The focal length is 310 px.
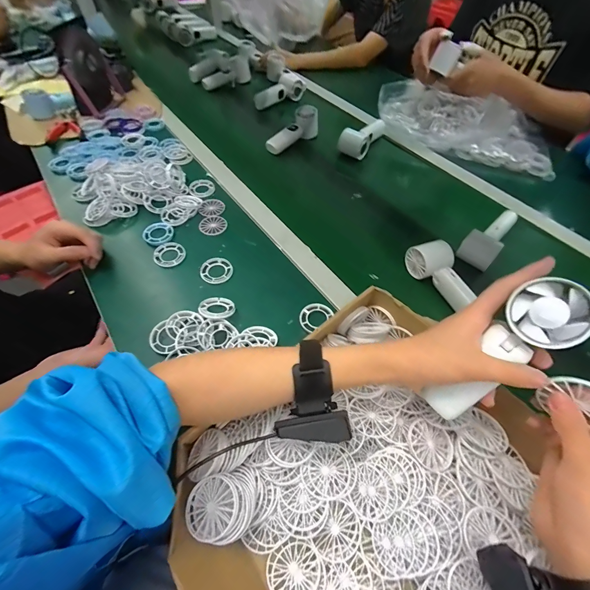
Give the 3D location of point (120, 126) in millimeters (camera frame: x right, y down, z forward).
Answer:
(-432, -418, 764)

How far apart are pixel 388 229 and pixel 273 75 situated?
24.60 inches

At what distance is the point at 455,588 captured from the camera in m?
0.269

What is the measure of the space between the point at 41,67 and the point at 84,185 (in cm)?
73.0

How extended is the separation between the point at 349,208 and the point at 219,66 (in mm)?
617

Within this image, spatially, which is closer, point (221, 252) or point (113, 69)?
point (221, 252)

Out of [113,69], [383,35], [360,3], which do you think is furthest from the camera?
[360,3]

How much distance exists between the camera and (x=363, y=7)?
3.709 ft

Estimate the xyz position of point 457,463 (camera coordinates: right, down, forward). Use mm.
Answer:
(169, 176, 322)

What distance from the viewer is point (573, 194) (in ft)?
2.557

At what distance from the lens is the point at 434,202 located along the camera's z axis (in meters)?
0.998

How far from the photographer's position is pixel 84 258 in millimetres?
489

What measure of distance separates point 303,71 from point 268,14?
538mm

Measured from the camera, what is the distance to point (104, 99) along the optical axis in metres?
0.897

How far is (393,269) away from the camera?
3.113 feet

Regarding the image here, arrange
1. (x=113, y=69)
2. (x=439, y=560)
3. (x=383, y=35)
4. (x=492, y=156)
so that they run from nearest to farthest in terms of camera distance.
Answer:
(x=439, y=560) < (x=492, y=156) < (x=113, y=69) < (x=383, y=35)

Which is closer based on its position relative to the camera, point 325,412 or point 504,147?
point 325,412

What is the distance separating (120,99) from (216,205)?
1.747 ft

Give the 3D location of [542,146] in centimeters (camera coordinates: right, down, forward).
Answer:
(61.3, -36.8, 76.5)

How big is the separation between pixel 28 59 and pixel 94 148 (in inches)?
21.79

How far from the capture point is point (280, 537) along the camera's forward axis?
0.305 meters

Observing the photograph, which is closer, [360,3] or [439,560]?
[439,560]

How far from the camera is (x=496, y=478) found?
315mm
